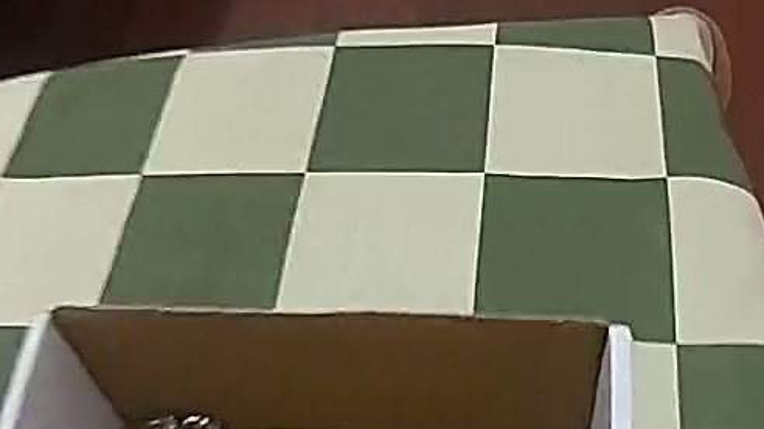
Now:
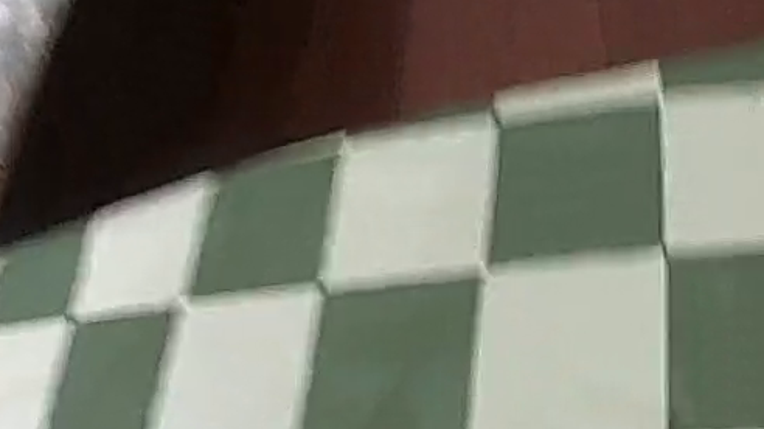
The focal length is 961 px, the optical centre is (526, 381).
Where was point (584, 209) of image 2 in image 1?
[410, 126]
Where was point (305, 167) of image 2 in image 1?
[145, 67]
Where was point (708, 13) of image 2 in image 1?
hidden
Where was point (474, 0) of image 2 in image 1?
[297, 7]
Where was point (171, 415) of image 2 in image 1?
out of view
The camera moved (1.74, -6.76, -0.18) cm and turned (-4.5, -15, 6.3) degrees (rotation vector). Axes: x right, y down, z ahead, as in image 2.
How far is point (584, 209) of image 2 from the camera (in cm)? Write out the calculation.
Same point in image 1: (410, 126)
Lens distortion: small
Without the rotation = (410, 126) rotated by (4.5, 15, -6.3) degrees = (631, 44)
Shift in y = 44 - 209 = -165 px
Pixels from centre = 44 - 381 = -337 px
Depth = (focal length * move down - pixels from centre * move ahead) / shift = (961 * (-6.76) - (-337) * (-0.18)) / (-165) = (-6496.36 - 60.66) / (-165) = -6557.02 / (-165) = 39.7 cm
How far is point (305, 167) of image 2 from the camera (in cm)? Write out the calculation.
Same point in image 1: (145, 67)
Lens distortion: too large to triangulate
Depth by eye: about 45.0 cm
